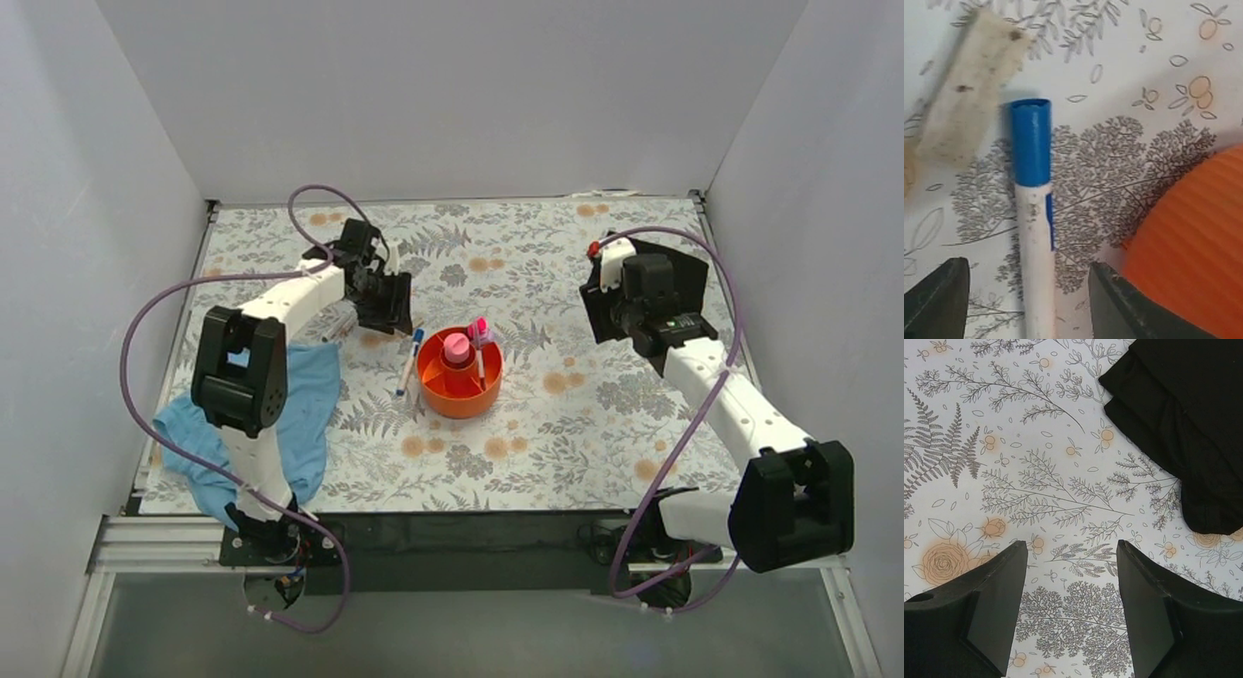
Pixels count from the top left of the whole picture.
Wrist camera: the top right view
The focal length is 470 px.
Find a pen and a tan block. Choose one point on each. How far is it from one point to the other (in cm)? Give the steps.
Pen: at (1039, 258), depth ≈ 20.4 cm
Tan block: at (972, 97), depth ≈ 16.0 cm
Offset across the image ≈ 6.3 cm
Depth offset = 20.4 − 16.0 = 4.4 cm
Distance = √(offset across the image² + depth offset²) = √(6.3² + 4.4²) = 7.7 cm
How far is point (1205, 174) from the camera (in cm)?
19.5
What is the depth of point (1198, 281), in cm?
16.6
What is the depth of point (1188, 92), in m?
0.20
